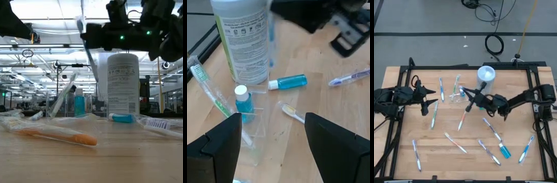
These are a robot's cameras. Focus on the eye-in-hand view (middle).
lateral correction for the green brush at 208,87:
left
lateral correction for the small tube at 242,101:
left
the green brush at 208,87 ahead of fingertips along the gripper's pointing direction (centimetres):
15.5
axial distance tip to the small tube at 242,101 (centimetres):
18.2
